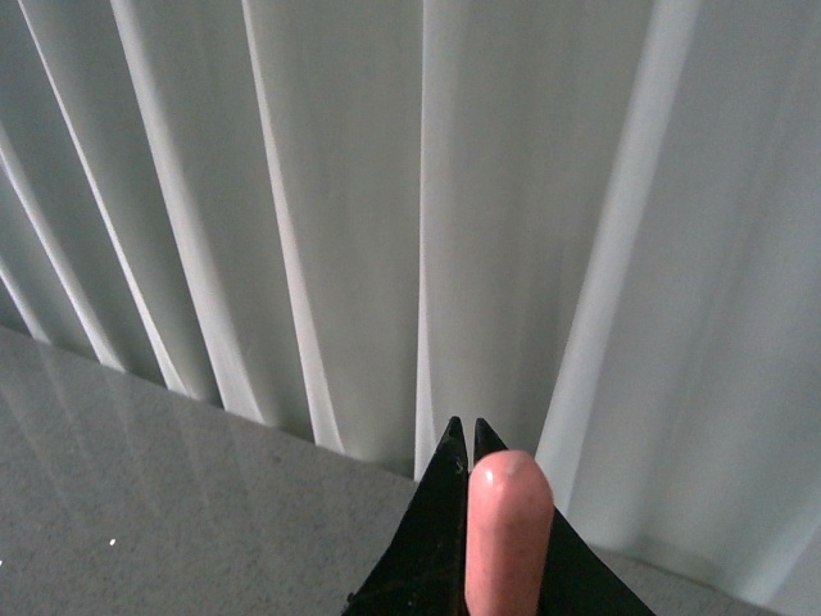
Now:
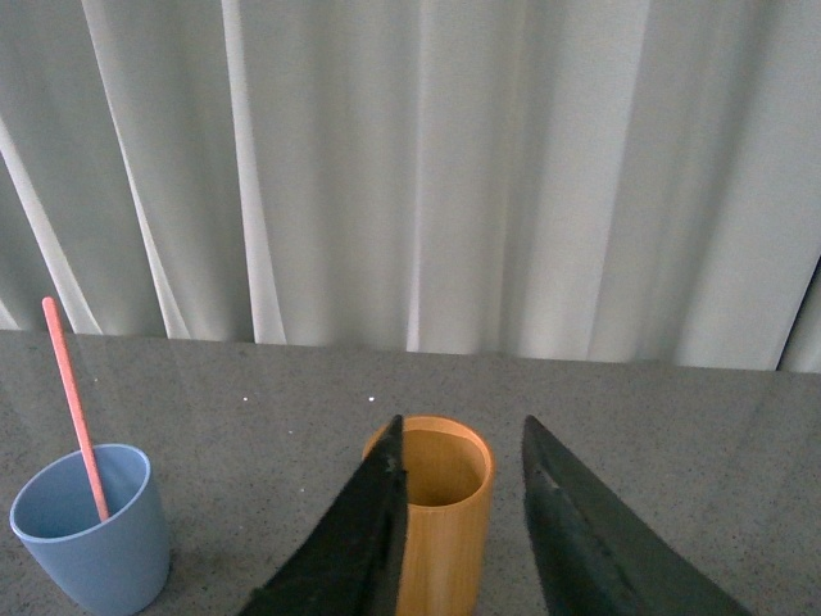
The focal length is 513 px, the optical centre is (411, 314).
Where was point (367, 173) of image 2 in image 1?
[767, 377]
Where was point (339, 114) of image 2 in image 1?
[751, 297]
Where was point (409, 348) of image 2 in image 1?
[752, 594]
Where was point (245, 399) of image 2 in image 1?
out of view
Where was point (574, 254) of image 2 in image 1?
out of view
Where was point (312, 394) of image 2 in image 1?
out of view
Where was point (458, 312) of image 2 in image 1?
out of view
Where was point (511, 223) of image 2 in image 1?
out of view
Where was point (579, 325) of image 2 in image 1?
out of view
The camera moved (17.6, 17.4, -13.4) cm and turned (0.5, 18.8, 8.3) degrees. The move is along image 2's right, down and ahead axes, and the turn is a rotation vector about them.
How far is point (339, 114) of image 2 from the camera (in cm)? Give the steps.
In image 1: (751, 297)
Lens distortion: small
Corrected for the turn = (751, 297) rotated by (-0.5, -18.8, -8.3) degrees = (542, 273)
Parallax in x = 542 - 339 = 203 px
Pixels from centre = 542 - 411 = 131 px
Depth = (focal length * move right - pixels from centre * move ahead) / parallax = (513 * 17.6 - 131 * (-13.4)) / 203 = (9028.8 - (-1755.4)) / 203 = 10784.2 / 203 = 53.1 cm
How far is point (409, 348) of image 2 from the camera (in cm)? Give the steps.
In image 1: (752, 594)
Lens distortion: small
Corrected for the turn = (752, 594) rotated by (-0.5, -18.8, -8.3) degrees = (578, 524)
Parallax in y = 524 - 348 = 176 px
Pixels from centre = 524 - 314 = 210 px
Depth = (focal length * move down - pixels from centre * move ahead) / parallax = (513 * 17.4 - 210 * (-13.4)) / 176 = (8926.2 - (-2814)) / 176 = 11740.2 / 176 = 66.7 cm
